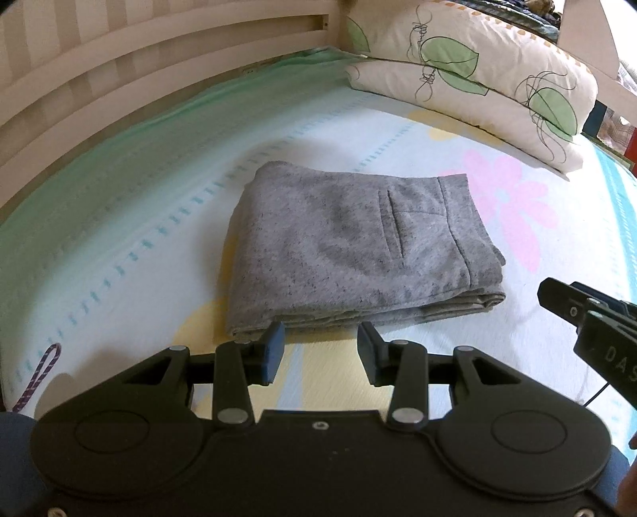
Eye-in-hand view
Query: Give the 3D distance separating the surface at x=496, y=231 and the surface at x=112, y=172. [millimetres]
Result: 677 millimetres
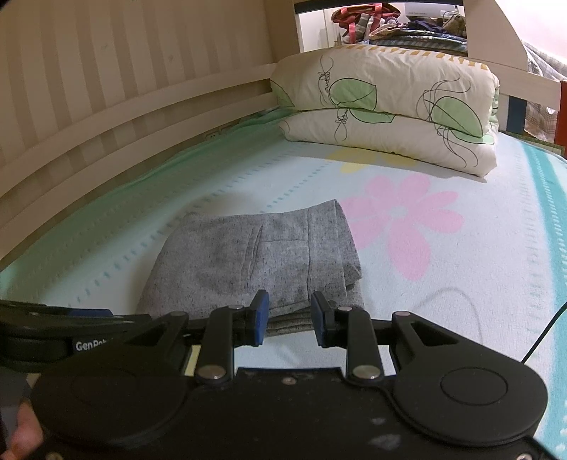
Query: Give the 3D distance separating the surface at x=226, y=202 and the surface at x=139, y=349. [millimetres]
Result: 504 millimetres
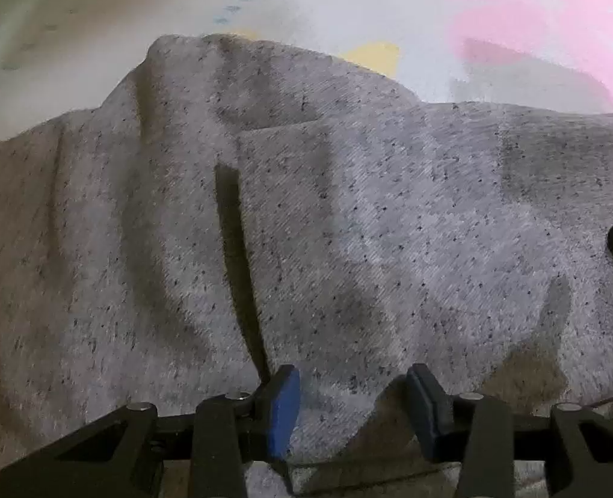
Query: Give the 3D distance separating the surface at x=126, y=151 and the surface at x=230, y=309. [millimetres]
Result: 90 millimetres
